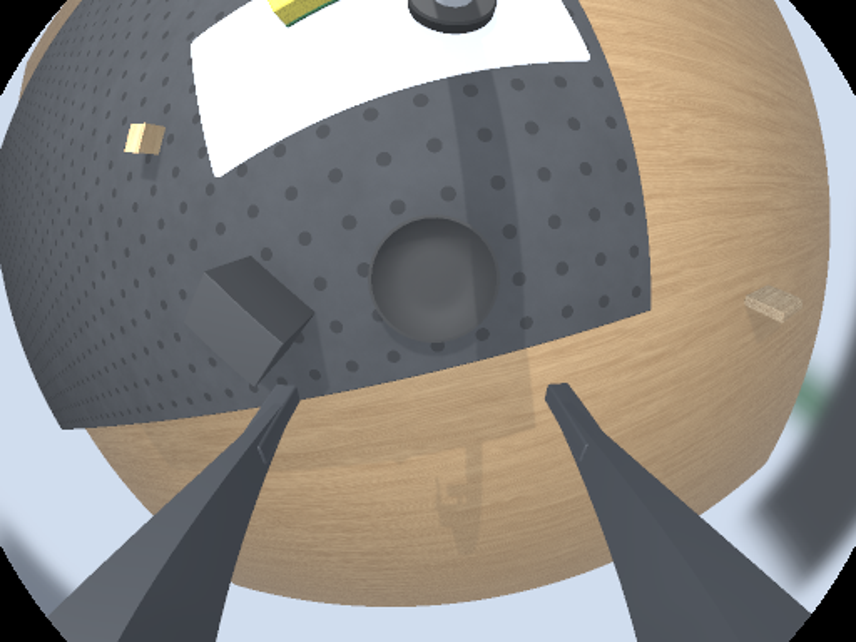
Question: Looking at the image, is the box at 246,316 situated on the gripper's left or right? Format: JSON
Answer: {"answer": "left"}

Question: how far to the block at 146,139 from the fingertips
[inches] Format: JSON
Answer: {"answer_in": 16.6}

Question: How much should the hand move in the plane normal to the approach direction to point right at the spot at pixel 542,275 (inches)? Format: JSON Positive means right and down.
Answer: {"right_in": 4.9, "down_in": -0.1}

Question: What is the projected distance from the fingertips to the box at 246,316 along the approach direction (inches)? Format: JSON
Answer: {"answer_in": 4.7}

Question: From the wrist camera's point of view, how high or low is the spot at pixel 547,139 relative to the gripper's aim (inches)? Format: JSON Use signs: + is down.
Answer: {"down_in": -5.6}

